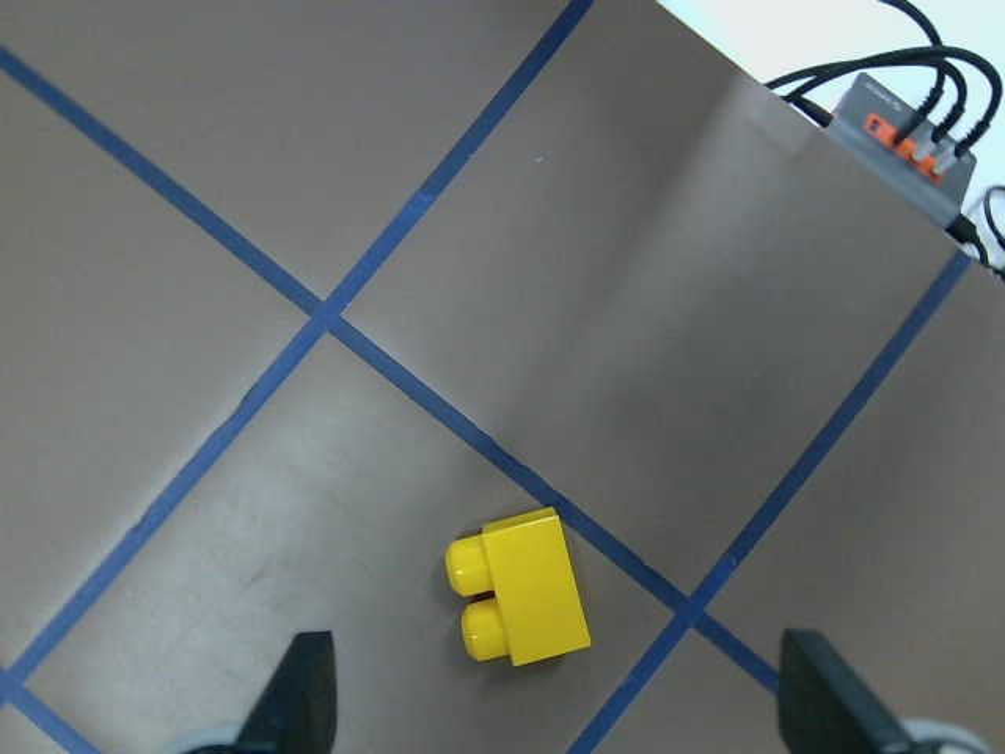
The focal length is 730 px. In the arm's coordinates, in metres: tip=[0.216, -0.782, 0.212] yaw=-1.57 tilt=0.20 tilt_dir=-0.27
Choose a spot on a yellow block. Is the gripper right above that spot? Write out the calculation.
Yellow block: pixel (531, 619)
Where the gripper would land: (516, 535)
Offset right in the picture ≈ 0.006 m
Offset up in the picture ≈ -0.038 m
Picture right, in the arm's axes = (cos(yaw), sin(yaw)) = (cos(-1.57), sin(-1.57)) = (0.001, -1.000)
Picture up, in the arm's axes = (-sin(yaw), cos(yaw)) = (1.000, 0.001)
Move = offset right × picture right + offset up × picture up = 0.006 × (0.001, -1.000) + (-0.038) × (1.000, 0.001) = (-0.038, -0.006) m
Target = tip + move = (0.216, -0.782) + (-0.038, -0.006) = (0.178, -0.788) m
Distance to move = √((-0.038)² + (-0.006)²) = 0.038 m
Lined up (within 0.02 m)? 0.038 ≥ 0.02, so no
